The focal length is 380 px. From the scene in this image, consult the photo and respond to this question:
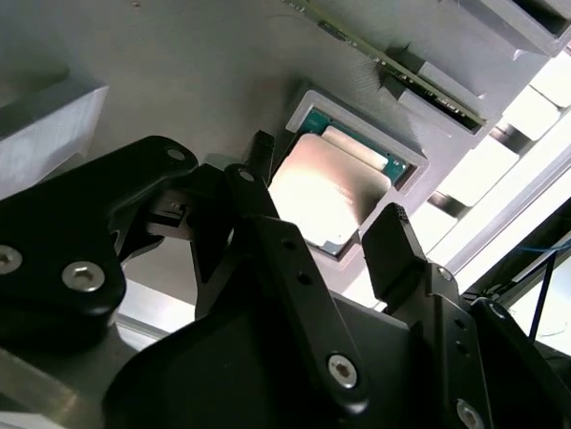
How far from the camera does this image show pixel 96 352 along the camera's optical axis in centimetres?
6.4

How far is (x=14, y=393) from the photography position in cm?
5.9

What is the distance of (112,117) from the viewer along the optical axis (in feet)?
0.507

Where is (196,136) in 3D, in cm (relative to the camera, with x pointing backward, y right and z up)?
(-15.8, -3.7, 3.3)

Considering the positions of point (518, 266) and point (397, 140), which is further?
point (518, 266)

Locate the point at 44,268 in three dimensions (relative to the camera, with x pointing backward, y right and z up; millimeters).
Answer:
(-64, -40, -9)

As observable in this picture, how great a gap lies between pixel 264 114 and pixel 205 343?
0.352 ft

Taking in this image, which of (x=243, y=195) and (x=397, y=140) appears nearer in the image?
(x=243, y=195)

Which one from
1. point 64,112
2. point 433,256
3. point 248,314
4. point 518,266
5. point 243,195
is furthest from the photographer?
point 518,266

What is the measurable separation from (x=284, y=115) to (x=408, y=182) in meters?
0.058

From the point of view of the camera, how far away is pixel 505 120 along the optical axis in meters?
0.159

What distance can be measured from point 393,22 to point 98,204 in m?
0.116

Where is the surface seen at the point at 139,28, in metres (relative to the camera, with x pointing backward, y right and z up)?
(-0.137, -0.053, 0.068)

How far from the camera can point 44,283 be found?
61mm

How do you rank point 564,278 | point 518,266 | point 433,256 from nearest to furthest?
point 433,256, point 518,266, point 564,278

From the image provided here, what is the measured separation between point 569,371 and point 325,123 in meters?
1.885

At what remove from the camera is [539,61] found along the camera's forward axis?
0.138 m

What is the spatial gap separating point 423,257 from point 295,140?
63 mm

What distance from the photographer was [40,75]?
0.480 ft

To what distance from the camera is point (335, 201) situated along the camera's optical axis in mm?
156

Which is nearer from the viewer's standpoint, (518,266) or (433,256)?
(433,256)

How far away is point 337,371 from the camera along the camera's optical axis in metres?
0.064

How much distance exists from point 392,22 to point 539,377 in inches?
4.68
